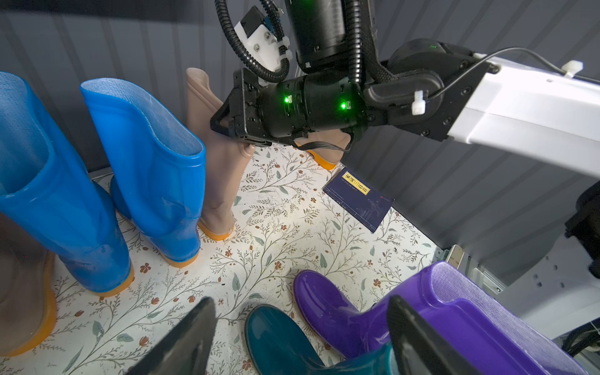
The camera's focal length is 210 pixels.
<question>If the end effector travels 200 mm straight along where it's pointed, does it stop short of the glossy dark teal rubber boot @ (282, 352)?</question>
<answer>No</answer>
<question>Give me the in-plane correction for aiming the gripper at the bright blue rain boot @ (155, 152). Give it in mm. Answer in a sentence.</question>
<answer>Go 155 mm to the left and 17 mm up.</answer>
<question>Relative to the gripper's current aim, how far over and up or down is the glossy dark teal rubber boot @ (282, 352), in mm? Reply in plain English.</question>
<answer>26 mm to the left and 254 mm down to line up with the glossy dark teal rubber boot @ (282, 352).</answer>
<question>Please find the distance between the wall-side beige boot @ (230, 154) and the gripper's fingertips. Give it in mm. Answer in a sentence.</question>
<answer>That's about 238 mm.</answer>
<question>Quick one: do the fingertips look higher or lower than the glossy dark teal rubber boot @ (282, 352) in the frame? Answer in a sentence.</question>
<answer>The fingertips are higher in the frame.</answer>
